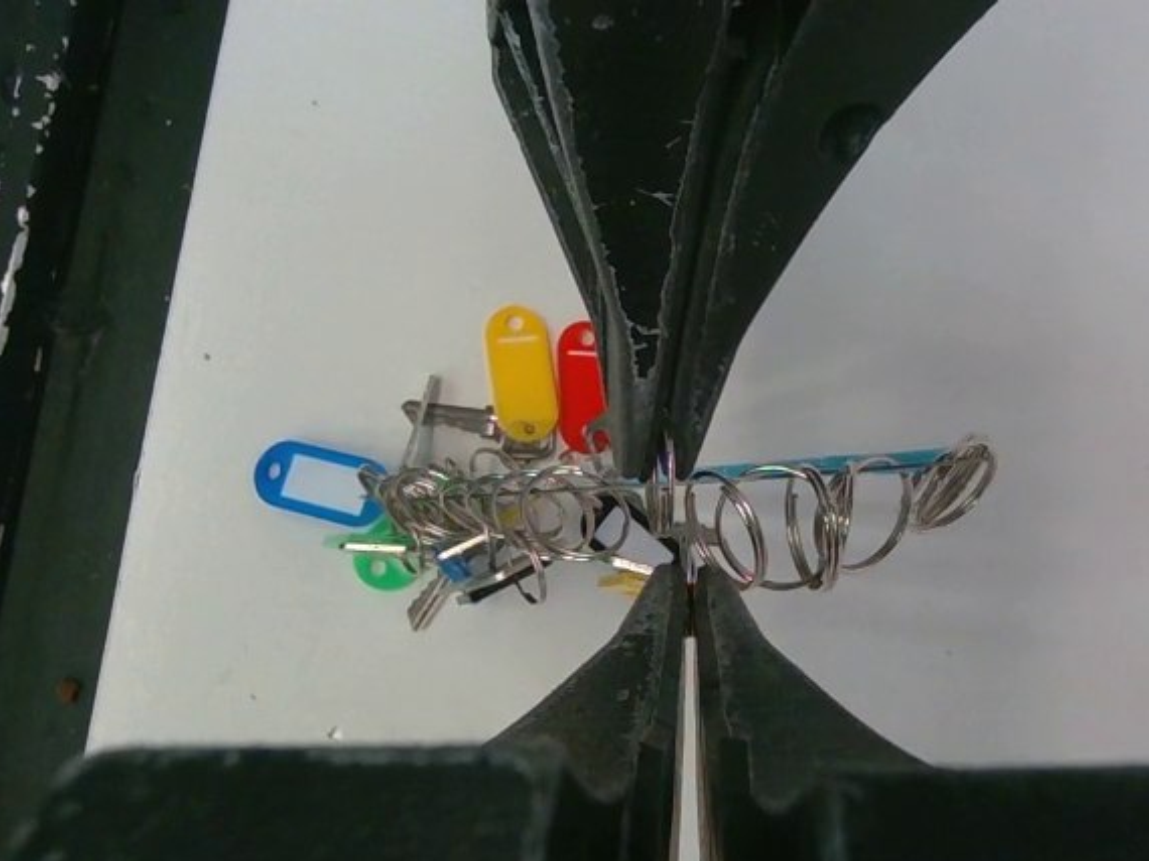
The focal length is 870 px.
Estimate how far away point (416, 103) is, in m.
0.309
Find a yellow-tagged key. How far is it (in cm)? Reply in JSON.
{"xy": [517, 333], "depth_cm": 31.3}
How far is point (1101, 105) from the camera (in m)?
0.418
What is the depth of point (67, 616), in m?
0.271
